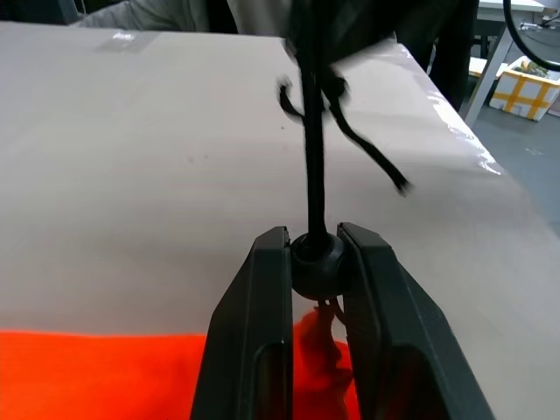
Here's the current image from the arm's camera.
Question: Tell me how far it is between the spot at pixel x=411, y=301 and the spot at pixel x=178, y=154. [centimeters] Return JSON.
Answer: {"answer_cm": 22.8}

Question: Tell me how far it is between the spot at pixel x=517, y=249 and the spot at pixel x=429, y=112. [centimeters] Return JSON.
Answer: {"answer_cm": 19.1}

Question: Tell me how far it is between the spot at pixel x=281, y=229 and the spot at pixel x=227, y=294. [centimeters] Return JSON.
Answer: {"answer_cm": 3.1}

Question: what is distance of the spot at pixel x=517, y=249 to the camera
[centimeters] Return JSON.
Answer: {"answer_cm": 20.6}

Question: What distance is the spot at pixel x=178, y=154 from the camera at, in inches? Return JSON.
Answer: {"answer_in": 10.3}

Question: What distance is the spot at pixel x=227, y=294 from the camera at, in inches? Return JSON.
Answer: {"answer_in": 2.9}

